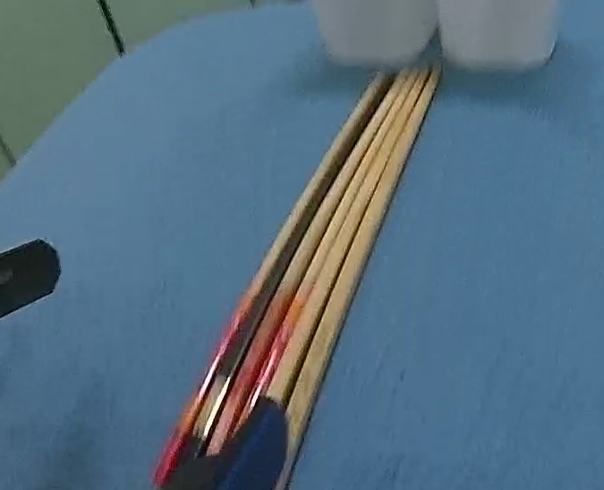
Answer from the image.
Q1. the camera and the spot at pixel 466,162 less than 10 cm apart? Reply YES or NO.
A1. NO

